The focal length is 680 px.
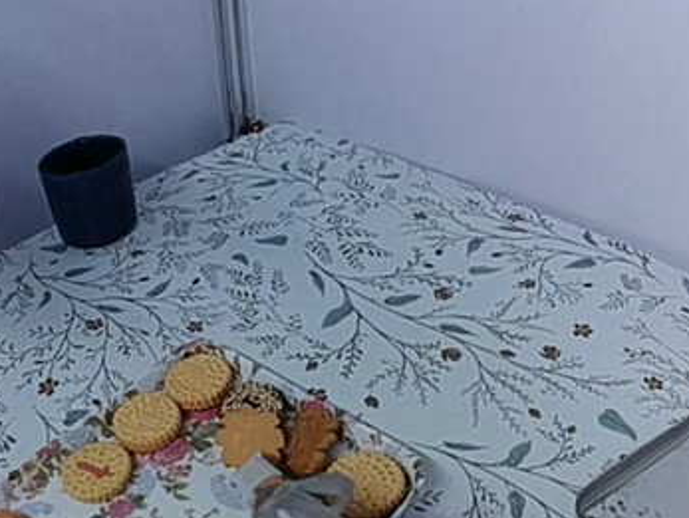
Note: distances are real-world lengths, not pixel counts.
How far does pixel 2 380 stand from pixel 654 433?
48.5cm

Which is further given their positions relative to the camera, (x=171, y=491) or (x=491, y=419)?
(x=491, y=419)

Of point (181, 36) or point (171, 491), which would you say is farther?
point (181, 36)

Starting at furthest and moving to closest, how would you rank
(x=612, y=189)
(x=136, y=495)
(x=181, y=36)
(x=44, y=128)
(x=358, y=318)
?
(x=181, y=36), (x=44, y=128), (x=612, y=189), (x=358, y=318), (x=136, y=495)

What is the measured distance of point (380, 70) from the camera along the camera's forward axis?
73.4cm

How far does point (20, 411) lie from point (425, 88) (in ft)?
1.64

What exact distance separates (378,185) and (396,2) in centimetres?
19.6

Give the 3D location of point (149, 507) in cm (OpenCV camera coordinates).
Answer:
(-12.0, 14.7, 37.9)

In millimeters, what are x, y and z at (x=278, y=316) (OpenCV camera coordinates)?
(-52, 45, 535)

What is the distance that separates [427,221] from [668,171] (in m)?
0.23

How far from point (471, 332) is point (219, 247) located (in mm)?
254

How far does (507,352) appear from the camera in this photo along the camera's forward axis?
1.595 ft

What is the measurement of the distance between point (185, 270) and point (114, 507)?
256 mm

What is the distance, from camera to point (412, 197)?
689 millimetres

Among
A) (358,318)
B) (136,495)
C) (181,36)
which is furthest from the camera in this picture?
(181,36)

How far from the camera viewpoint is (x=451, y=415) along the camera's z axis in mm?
435

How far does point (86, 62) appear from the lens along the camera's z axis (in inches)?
28.43

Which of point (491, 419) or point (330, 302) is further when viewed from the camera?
point (330, 302)

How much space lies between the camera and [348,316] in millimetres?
530

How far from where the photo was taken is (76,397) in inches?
18.35

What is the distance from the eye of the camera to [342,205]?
2.230 ft

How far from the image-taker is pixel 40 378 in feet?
1.59

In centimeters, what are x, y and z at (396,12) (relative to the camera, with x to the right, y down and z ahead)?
(5.1, -26.0, 68.1)
